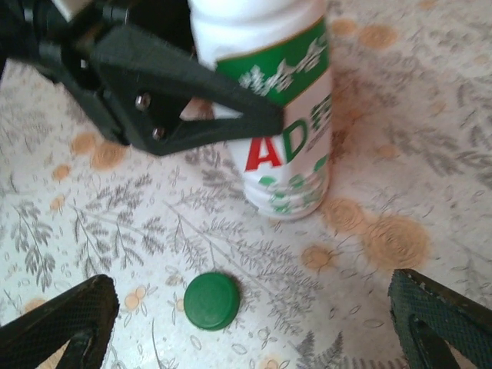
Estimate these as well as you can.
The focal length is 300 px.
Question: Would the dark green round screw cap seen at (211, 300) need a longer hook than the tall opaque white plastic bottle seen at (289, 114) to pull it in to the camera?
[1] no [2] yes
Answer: [2]

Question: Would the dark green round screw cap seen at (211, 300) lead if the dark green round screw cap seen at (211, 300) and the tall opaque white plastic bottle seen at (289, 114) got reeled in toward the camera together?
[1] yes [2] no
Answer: [2]

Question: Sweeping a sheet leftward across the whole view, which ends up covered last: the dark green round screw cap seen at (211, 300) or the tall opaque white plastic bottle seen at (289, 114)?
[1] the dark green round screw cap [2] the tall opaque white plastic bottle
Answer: [1]

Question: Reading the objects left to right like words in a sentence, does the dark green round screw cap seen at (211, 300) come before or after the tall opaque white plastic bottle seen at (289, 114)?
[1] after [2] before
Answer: [2]

